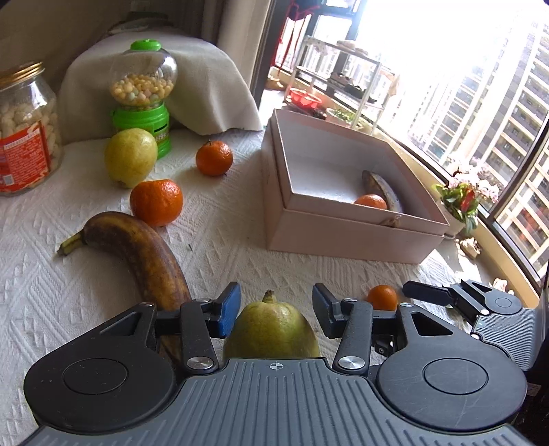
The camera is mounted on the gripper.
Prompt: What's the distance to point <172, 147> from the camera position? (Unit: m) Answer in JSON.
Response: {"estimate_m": 0.323}

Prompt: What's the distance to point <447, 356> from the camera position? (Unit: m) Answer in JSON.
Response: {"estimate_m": 0.054}

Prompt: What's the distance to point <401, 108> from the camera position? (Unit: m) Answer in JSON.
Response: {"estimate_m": 1.869}

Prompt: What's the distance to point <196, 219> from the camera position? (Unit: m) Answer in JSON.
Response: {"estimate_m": 0.243}

